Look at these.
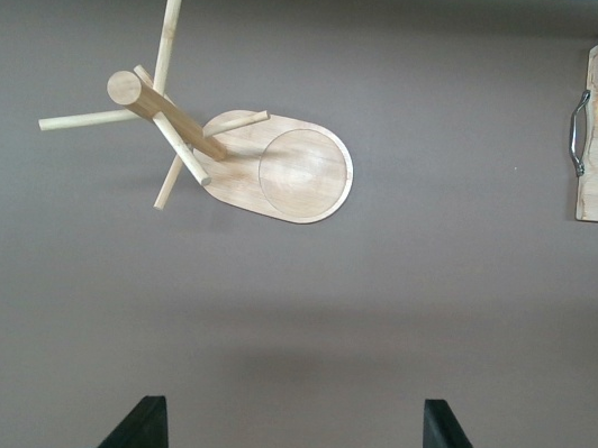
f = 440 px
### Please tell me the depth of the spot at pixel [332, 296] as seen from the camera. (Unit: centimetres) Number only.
60.0

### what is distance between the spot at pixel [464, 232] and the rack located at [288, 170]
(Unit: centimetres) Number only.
25.9

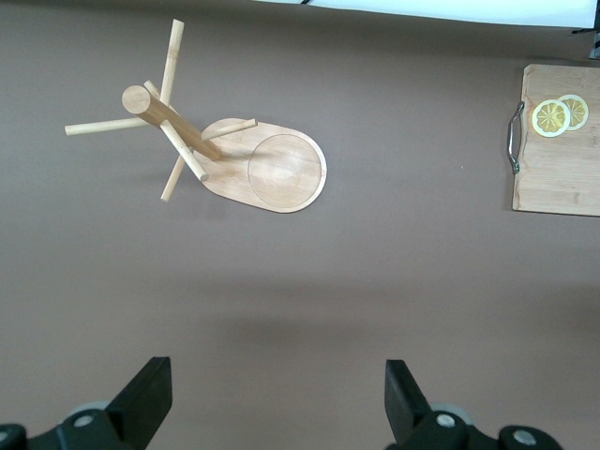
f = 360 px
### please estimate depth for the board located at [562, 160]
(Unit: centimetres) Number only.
58.5

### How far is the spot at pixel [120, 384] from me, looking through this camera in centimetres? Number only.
60.9

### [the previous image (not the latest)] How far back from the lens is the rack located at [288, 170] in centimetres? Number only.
59.7

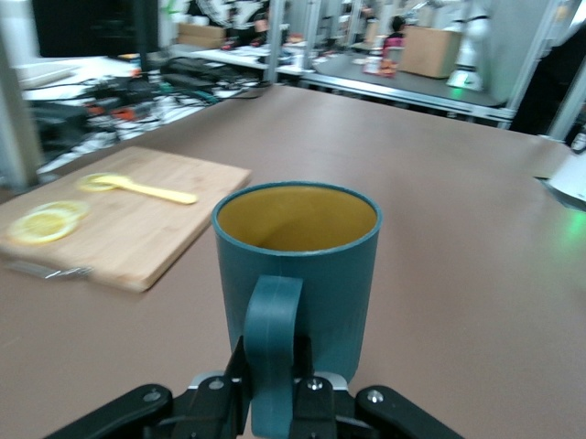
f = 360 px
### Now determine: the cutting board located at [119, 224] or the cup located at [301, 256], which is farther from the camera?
cutting board

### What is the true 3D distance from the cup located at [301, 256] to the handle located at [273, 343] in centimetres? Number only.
3.3

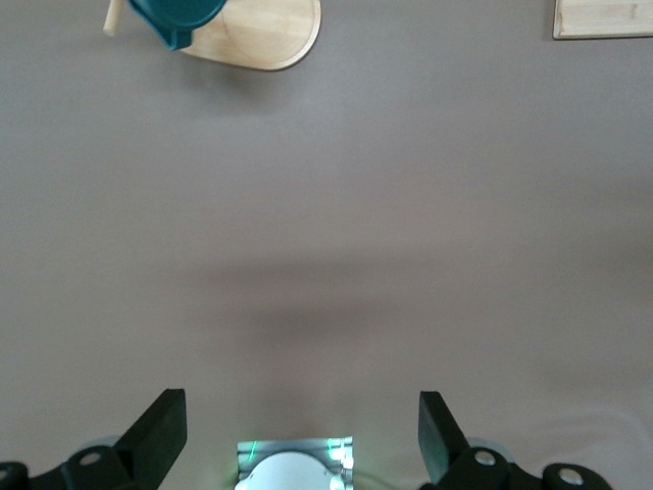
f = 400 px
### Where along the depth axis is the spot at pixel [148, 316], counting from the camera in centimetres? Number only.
59.9

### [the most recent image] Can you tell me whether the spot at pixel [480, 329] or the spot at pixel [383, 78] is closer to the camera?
spot at pixel [383, 78]

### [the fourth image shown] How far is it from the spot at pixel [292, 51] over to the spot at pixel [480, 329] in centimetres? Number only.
49.7

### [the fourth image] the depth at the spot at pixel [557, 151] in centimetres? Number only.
57.1

